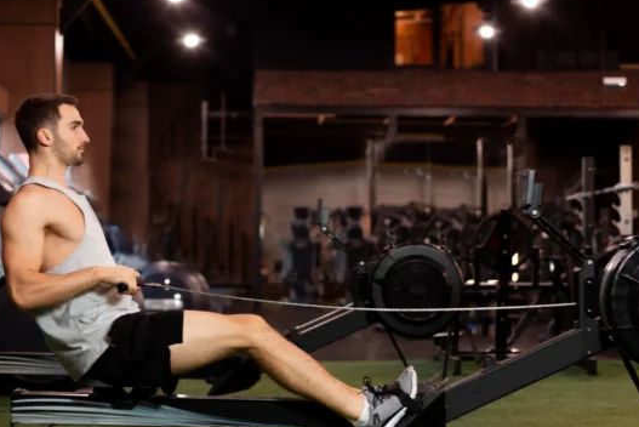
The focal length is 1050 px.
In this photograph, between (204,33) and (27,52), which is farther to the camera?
(204,33)

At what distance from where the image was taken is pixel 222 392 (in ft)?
11.5

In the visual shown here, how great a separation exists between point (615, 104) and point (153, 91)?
9052 millimetres

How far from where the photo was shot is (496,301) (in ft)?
23.9

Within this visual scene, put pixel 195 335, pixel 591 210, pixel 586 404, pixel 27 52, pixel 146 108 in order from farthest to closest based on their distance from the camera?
pixel 146 108
pixel 27 52
pixel 591 210
pixel 586 404
pixel 195 335

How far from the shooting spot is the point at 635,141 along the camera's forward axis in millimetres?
13795

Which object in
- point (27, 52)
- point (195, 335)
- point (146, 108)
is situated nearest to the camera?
point (195, 335)

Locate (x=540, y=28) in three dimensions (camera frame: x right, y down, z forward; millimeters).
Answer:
(2869, -2404, 13627)

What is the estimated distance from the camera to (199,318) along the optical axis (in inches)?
127

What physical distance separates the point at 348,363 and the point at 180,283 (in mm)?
2113

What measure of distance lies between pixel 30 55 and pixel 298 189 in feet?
16.6

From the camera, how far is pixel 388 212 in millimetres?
13159

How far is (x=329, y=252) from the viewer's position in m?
14.8

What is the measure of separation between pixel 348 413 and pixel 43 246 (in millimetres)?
1038

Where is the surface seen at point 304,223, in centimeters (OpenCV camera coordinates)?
(-21, 15, 1500)

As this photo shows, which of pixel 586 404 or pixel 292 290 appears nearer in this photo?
pixel 586 404

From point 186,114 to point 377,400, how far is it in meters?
16.5

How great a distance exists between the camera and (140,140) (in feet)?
60.7

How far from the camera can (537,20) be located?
13.6 meters

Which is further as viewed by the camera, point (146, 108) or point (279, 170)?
point (146, 108)

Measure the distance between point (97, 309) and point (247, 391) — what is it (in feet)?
9.00

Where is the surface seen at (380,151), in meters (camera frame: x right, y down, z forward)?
(0.88, -0.90, 15.17)

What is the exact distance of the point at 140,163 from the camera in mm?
18357
